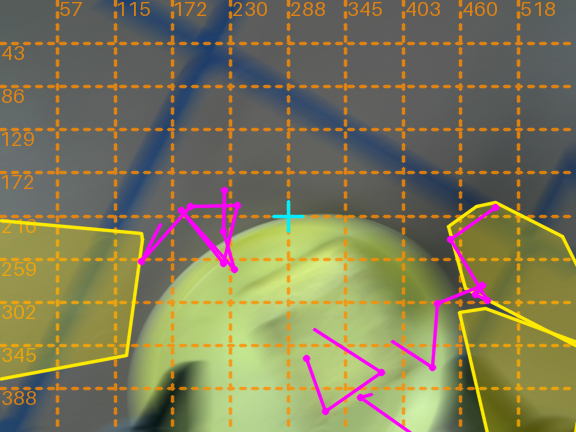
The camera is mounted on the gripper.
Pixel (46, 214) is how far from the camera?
It's 219 millimetres away.
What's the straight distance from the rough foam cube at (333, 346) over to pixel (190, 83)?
Straight line: 155 millimetres.
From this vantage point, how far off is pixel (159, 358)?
Approximately 230 millimetres.
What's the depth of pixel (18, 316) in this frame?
Around 223 millimetres.
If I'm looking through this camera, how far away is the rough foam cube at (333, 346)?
Roughly 194 millimetres.
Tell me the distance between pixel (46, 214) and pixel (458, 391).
Roughly 210 millimetres.
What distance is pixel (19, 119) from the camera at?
I'd estimate 211 millimetres.
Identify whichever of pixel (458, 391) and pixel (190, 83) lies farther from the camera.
Looks like pixel (190, 83).
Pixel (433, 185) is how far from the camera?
About 259 millimetres from the camera.
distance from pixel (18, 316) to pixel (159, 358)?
~78 millimetres
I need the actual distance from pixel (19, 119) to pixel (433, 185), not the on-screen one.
Approximately 234 millimetres.
